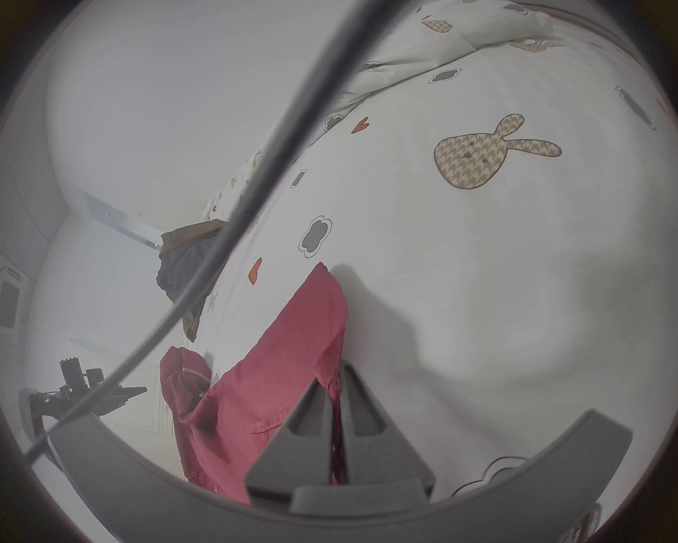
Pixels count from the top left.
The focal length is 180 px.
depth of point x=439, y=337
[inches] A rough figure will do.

3 in

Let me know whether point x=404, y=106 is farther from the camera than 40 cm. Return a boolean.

false

